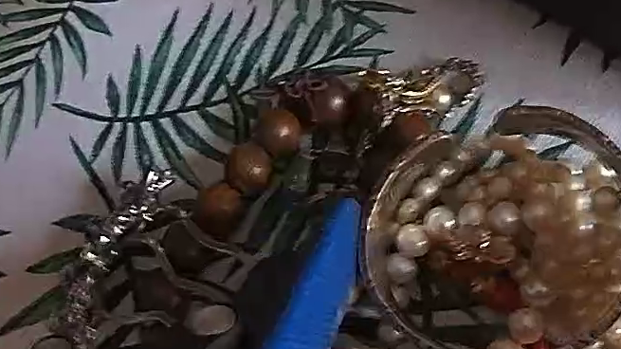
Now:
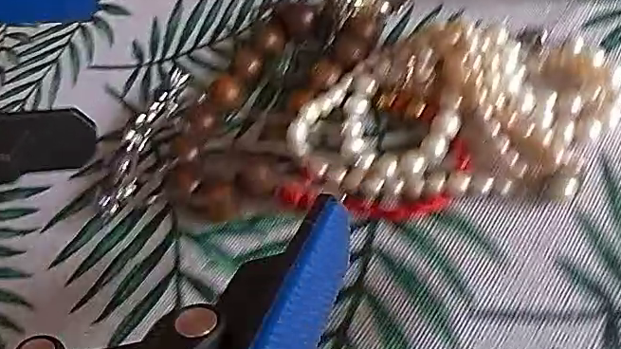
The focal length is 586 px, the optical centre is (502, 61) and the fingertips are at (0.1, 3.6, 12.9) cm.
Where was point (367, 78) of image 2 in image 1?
[418, 228]
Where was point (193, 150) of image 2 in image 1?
[175, 296]
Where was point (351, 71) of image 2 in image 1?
[397, 213]
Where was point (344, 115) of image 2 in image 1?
[383, 280]
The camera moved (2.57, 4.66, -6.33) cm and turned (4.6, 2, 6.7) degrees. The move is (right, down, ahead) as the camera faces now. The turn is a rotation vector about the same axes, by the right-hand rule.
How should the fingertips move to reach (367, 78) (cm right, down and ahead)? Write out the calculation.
Match in image 1: (418, 228)
Lens distortion: small
Corrected for the turn = (418, 228) rotated by (-4.6, -2, -6.7) degrees = (418, 291)
Shift in y = 291 - 78 = 213 px
Pixels from centre = 291 - 61 = 230 px
Depth = (focal length * move down - pixels from centre * move ahead) / shift = (586 * 4.66 - 230 * (-6.33)) / 213 = (2730.76 - (-1455.9)) / 213 = 4186.66 / 213 = 19.7 cm
Right of the camera = (x - centre x) * depth / focal length = (367 - 502) * 19.7 / 586 = -4.5 cm
Down from the camera = (y - centre y) * depth / focal length = (78 - 61) * 19.7 / 586 = 0.6 cm
From the fingertips = (right, down, depth) - fingertips = (-4.5, 0.6, 19.7) - (0.1, 3.6, 12.9) = (-4.6, -3.0, 6.8) cm
Between the fingers? no
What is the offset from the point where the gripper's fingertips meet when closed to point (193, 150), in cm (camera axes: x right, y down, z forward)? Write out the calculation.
Match in image 1: (175, 296)
Lens distortion: too large to triangulate
Estimated depth ≈ 17.4 cm
Right of the camera ≈ -10.3 cm
Down from the camera ≈ 3.0 cm
From the fingertips = (right, down, depth) - fingertips = (-10.3, 3.0, 17.4) - (0.1, 3.6, 12.9) = (-10.4, -0.6, 4.5) cm
Between the fingers? no
